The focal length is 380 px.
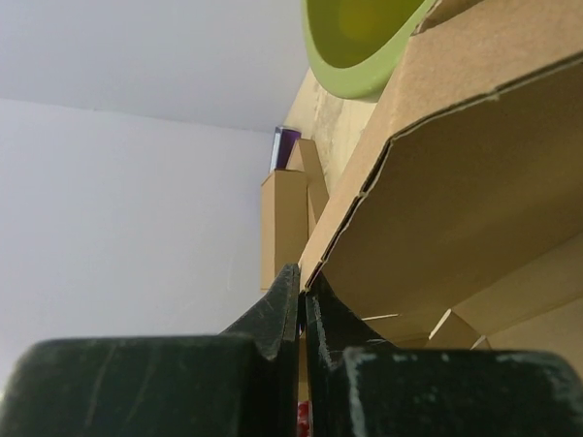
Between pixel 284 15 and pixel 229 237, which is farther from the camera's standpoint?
pixel 229 237

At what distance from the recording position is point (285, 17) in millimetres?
603

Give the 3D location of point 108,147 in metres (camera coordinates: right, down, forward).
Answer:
(-0.367, -0.141, 0.778)

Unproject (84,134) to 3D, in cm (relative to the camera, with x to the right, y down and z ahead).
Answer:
(-41.1, -16.8, 77.4)

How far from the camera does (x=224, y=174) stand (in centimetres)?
83.0

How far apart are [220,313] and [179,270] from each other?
11.2cm

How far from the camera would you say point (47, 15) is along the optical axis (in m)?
0.586

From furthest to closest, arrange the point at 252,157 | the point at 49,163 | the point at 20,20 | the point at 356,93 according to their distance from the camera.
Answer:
the point at 252,157
the point at 49,163
the point at 20,20
the point at 356,93

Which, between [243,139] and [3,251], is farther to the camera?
[243,139]

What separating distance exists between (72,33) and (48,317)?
463 mm

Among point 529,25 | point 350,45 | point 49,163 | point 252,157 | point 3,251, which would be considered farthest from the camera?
point 252,157

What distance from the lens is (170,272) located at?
2.383 feet

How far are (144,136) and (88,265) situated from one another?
28.6cm

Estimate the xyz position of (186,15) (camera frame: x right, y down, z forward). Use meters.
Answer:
(-0.160, -0.311, 0.592)

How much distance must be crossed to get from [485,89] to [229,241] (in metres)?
0.733

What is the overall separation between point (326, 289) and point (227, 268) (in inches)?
26.13

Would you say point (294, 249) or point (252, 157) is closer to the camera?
point (294, 249)

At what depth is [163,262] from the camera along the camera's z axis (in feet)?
2.394

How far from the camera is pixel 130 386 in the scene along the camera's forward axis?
0.032 metres

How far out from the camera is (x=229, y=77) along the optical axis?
72.4 centimetres

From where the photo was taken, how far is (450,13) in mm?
78

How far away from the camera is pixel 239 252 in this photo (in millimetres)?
779

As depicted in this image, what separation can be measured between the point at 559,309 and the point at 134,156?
0.770 meters
